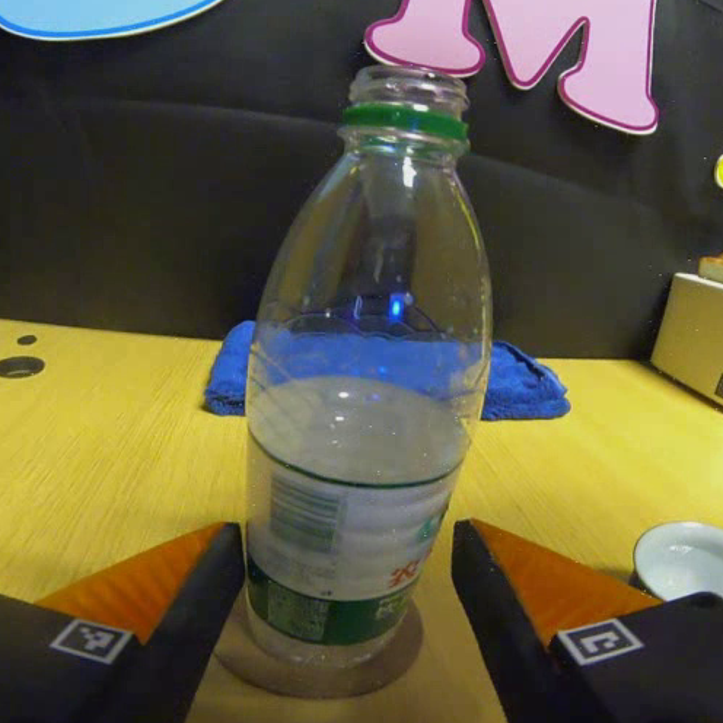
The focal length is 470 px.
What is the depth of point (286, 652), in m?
0.128
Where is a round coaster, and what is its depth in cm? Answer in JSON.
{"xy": [255, 662], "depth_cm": 13.7}
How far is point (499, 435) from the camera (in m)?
0.366
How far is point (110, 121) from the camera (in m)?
0.348
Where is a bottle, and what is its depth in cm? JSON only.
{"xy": [372, 334], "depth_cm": 9.9}
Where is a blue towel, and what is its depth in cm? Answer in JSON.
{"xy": [521, 389], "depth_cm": 41.0}
